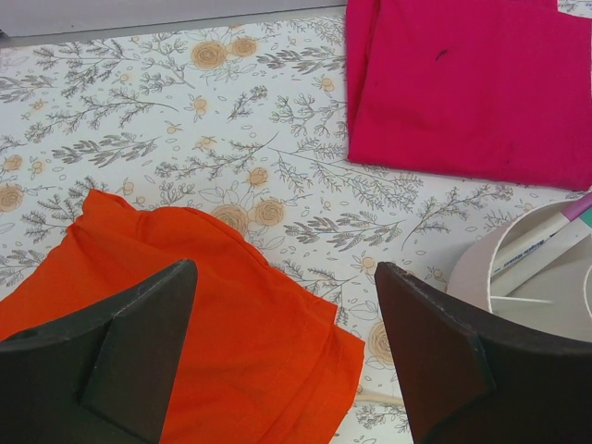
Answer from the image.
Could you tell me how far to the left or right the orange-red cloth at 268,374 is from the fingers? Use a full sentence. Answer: Lining my fingers up with the orange-red cloth at 268,374 takes a sideways move of 1.3 centimetres left.
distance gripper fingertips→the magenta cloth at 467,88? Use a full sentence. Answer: Measured from the fingertips, the magenta cloth at 467,88 is 32.6 centimetres away.
